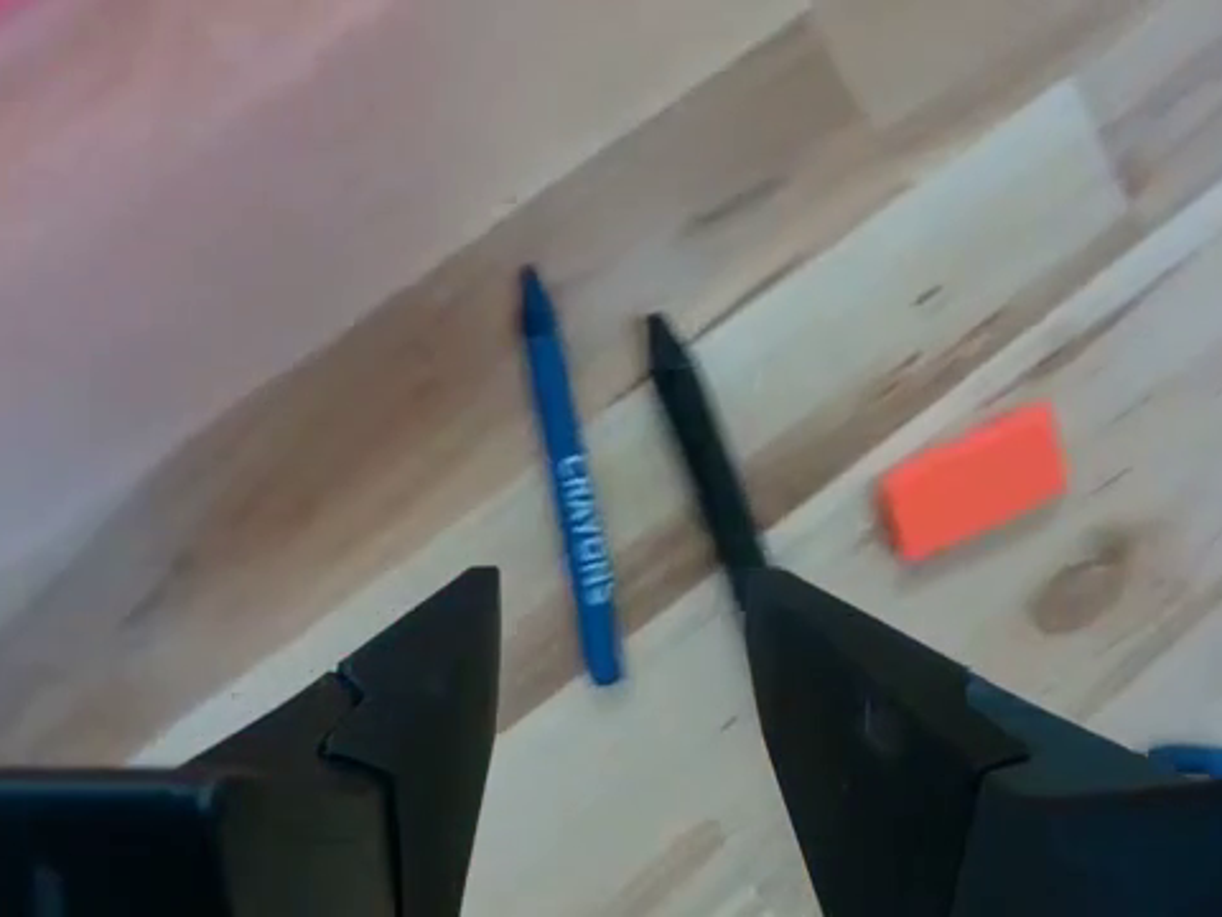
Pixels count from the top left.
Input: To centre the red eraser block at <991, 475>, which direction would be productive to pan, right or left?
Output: right
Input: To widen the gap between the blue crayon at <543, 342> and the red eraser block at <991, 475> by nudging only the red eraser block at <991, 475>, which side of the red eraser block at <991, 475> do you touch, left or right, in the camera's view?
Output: left
